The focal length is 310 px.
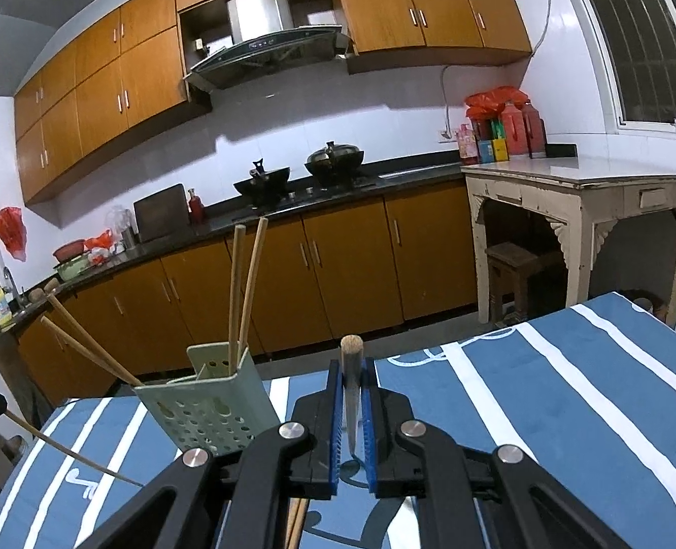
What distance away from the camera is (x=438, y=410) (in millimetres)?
339

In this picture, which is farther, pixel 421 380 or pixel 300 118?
pixel 300 118

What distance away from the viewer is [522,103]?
1.494m

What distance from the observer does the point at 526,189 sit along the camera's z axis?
2.772 feet

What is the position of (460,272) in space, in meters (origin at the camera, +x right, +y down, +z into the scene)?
(0.637, -0.016, 1.547)

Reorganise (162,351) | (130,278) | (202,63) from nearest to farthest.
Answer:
(202,63) → (130,278) → (162,351)

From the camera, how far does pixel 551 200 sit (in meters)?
0.725

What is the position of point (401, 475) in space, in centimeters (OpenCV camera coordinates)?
(1.4, 4.6, 6.0)

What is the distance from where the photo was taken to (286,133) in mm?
1817

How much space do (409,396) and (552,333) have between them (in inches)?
10.17

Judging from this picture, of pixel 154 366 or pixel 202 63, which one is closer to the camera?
pixel 202 63

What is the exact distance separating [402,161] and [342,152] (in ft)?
1.809

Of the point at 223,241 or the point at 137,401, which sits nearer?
the point at 137,401

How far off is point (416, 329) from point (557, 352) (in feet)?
4.251

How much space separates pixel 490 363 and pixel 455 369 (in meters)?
0.052

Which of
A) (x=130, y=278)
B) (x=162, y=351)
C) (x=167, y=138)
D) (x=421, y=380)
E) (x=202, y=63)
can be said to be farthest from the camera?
(x=167, y=138)

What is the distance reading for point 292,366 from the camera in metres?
1.602

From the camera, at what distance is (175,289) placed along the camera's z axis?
4.903 feet

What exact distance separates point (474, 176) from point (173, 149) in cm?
185.1

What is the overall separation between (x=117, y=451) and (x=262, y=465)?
49.5 centimetres

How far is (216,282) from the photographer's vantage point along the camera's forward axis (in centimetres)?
149.7

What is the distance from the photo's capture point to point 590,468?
186mm

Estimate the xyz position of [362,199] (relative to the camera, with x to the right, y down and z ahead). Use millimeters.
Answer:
(110, -342, 1402)
